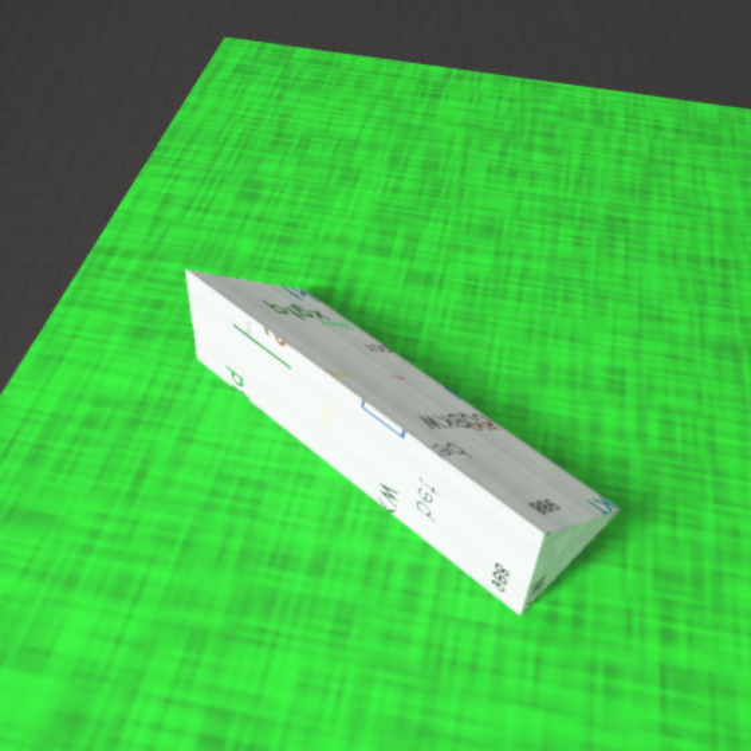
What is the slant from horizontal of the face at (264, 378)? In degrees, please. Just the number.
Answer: 90
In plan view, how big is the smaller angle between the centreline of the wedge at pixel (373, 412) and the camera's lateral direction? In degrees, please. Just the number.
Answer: 43
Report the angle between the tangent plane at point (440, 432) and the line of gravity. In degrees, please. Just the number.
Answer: 52
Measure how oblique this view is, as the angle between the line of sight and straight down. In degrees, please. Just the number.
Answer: 43
